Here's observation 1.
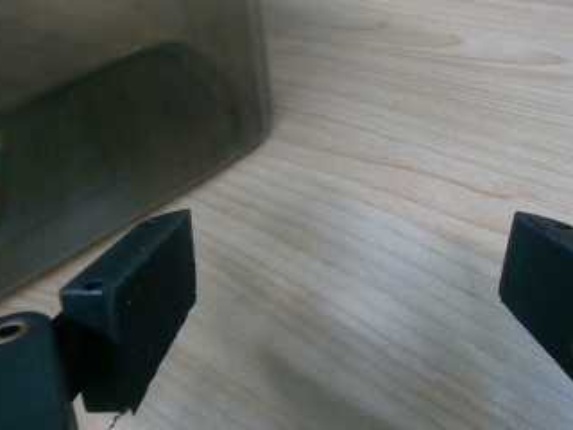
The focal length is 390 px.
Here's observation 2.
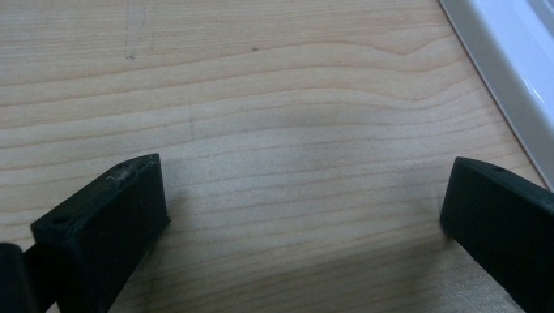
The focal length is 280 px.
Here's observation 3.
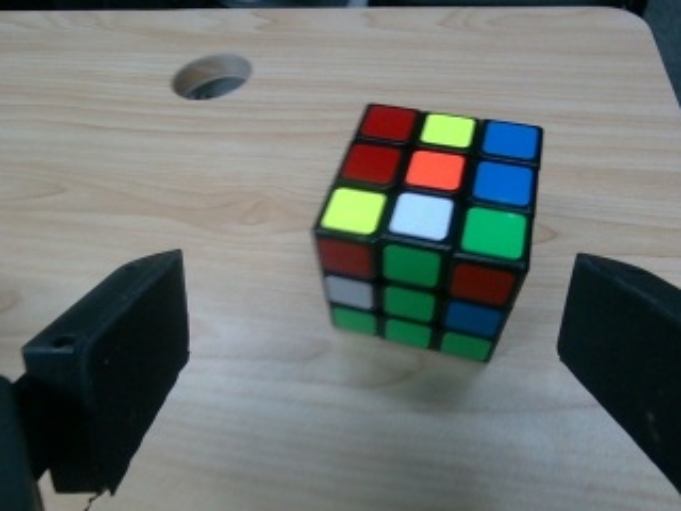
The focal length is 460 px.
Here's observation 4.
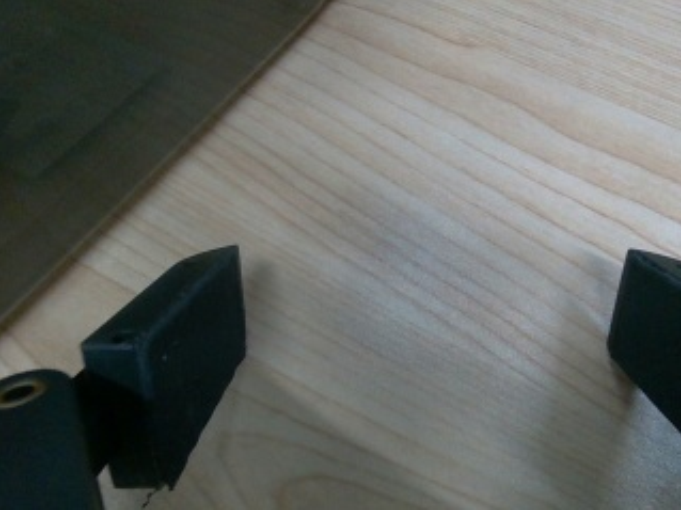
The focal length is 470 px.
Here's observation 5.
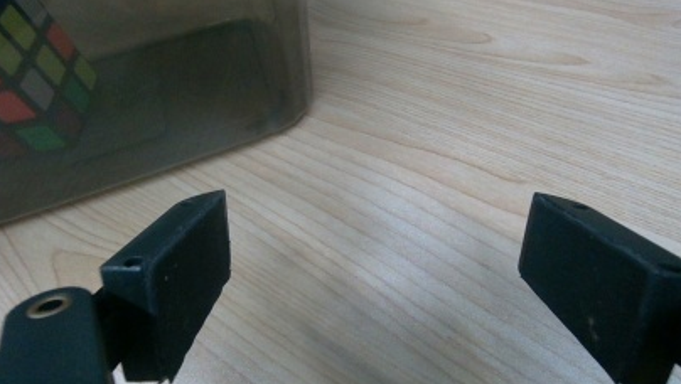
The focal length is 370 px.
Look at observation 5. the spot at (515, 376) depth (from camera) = 4.3 inches
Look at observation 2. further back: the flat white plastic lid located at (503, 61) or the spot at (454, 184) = the flat white plastic lid located at (503, 61)
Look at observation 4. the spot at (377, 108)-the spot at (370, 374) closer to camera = the spot at (370, 374)
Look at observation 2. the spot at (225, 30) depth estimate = 5.2 inches
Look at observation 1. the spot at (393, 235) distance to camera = 5.3 inches
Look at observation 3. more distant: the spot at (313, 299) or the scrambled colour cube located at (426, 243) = the spot at (313, 299)
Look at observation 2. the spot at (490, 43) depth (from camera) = 4.8 inches
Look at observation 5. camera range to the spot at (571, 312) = 3.1 inches
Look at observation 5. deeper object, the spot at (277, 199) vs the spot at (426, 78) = the spot at (426, 78)
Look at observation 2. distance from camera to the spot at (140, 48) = 5.0 inches
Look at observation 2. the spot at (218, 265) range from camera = 3.6 inches
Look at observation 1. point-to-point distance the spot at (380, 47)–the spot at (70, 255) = 7.0 inches
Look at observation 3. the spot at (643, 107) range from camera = 8.8 inches
